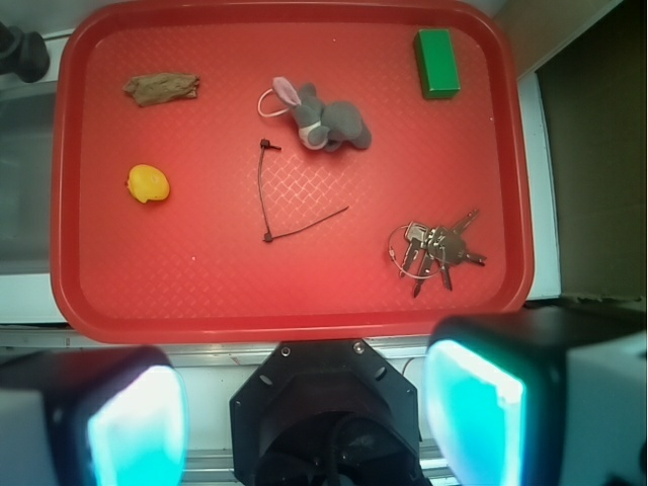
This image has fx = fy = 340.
Could you estimate how far the gray animal at (324, 119) is from the camera? No need to be exact.
26 cm
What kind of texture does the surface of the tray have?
The tray has a fine, raised crisscross texture.
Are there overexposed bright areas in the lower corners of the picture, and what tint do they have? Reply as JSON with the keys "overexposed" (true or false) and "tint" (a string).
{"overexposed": true, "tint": "cyan"}
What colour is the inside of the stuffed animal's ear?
The inside of its ear is pink.
